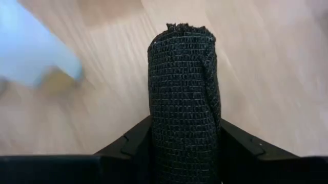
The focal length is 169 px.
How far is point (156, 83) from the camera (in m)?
0.082
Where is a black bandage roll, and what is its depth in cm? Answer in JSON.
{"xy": [184, 92], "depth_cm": 7.6}
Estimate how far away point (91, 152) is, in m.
0.114
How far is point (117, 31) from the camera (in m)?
0.132
